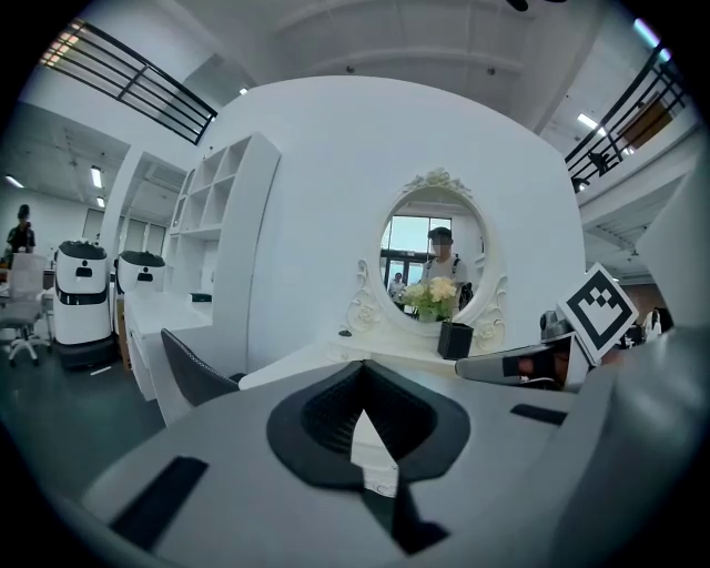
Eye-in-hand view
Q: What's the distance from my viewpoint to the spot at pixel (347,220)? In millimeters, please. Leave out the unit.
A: 780
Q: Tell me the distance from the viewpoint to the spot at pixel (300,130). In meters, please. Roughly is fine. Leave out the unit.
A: 0.93
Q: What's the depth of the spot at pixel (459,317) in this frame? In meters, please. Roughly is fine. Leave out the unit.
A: 0.59
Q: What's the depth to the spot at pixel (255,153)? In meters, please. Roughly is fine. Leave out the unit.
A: 0.77
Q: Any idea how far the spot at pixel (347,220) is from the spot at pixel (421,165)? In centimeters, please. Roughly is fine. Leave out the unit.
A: 44
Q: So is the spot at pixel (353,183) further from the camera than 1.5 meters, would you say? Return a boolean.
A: False
